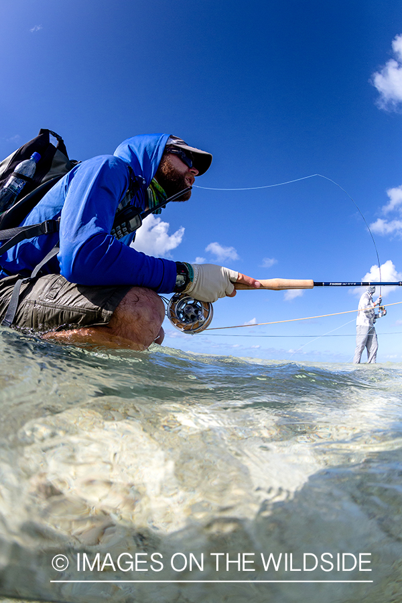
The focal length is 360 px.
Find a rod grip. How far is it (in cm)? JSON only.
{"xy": [279, 284], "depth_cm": 82.6}
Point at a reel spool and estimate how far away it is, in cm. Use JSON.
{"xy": [189, 313], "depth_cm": 75.0}
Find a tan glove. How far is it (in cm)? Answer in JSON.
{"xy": [211, 282], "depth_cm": 69.5}
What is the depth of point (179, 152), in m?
0.83
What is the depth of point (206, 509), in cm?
29.8
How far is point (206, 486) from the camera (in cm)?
31.1
